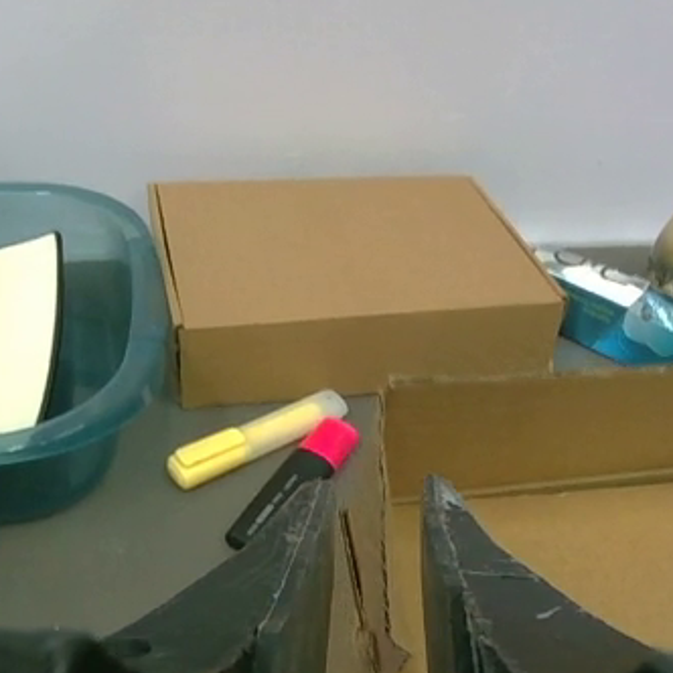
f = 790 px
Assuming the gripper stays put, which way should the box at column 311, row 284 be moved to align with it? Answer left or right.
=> right
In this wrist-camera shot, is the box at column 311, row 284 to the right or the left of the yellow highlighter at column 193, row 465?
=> right
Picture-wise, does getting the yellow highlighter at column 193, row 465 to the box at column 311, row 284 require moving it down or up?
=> up
